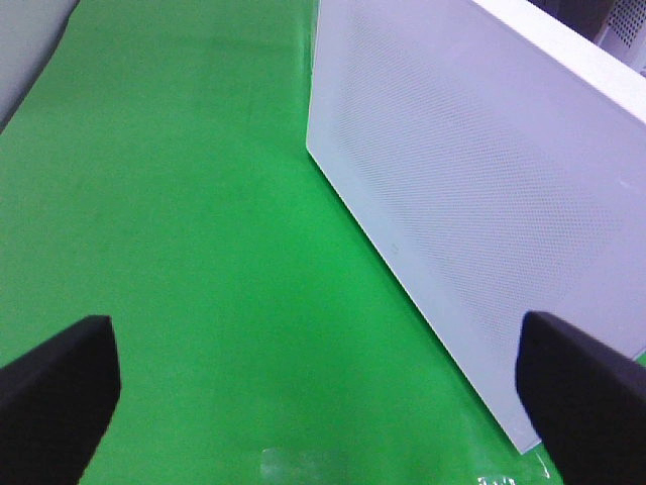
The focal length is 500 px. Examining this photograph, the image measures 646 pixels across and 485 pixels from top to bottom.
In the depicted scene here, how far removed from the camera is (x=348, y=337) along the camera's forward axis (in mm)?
387

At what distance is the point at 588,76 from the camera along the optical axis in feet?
0.695

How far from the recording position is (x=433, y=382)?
1.203 ft

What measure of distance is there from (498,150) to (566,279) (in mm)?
75

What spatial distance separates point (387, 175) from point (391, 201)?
0.069 feet

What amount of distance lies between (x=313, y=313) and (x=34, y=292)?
223 millimetres

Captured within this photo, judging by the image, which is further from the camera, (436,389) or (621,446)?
(436,389)

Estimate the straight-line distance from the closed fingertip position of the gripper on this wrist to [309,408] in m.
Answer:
0.250

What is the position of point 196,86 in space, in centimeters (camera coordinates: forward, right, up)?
(59.4, -14.8, 15.9)

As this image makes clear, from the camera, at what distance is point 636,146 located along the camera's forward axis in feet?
0.652

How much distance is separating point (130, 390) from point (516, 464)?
0.876 ft

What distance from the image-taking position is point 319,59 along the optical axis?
438 mm

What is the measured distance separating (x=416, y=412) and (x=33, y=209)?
375mm

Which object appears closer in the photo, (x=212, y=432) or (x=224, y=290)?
(x=212, y=432)

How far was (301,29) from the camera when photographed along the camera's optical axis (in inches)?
27.14

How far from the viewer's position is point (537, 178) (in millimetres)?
250

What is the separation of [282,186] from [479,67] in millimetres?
263

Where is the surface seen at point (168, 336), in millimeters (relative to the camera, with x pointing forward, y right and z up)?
(381, -117, -89)

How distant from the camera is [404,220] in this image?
1.249 feet

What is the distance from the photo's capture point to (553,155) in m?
0.237

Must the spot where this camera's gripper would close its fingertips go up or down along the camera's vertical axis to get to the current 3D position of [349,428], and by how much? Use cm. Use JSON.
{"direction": "down", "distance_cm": 11.1}

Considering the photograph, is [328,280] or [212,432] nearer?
[212,432]

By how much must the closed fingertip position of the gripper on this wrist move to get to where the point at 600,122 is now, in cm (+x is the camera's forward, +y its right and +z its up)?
(9.0, 11.7, 7.3)

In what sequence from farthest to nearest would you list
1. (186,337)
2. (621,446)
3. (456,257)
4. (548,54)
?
(186,337) → (456,257) → (548,54) → (621,446)

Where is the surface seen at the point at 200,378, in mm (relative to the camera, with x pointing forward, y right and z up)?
(362, -87, -114)

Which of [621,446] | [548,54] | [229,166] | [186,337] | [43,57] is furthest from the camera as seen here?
[43,57]

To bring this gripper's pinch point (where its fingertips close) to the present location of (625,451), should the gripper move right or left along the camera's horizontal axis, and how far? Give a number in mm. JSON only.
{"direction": "right", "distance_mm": 51}
